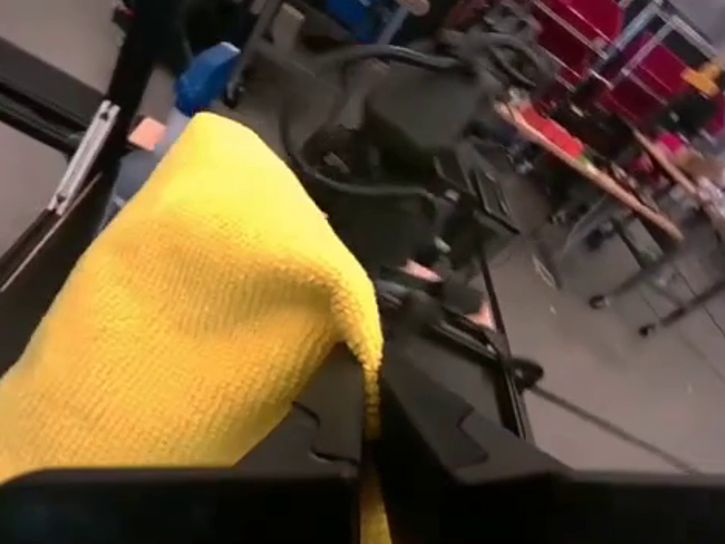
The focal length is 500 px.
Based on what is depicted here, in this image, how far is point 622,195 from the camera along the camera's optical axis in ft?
10.87

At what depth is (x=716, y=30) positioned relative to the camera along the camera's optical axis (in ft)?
13.56

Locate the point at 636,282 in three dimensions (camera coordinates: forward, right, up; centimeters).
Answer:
(366.8, 190.7, -7.2)

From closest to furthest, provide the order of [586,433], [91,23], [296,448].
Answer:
[296,448] → [91,23] → [586,433]

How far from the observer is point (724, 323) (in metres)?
4.61

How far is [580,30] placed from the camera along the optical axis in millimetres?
4052

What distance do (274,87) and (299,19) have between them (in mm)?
409

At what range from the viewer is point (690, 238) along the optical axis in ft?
11.43

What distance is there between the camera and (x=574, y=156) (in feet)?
10.20

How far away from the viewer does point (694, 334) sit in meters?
4.40

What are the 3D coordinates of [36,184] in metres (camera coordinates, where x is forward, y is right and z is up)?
(1.469, -1.019, 0.273)

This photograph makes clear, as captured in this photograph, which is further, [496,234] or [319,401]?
[496,234]

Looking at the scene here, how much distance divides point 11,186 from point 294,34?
178.6 cm

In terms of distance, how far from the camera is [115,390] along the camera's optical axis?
9.9cm

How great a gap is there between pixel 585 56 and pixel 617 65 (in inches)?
13.77

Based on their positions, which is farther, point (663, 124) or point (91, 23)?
point (663, 124)

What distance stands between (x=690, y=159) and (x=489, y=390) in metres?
3.86

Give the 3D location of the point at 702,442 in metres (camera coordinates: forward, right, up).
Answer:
(3.308, 2.127, -1.076)

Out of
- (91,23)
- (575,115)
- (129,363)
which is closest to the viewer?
(129,363)

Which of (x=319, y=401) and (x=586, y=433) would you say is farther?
(x=586, y=433)

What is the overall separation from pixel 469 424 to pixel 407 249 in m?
0.25

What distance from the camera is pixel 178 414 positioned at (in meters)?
0.10

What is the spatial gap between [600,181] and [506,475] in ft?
11.57
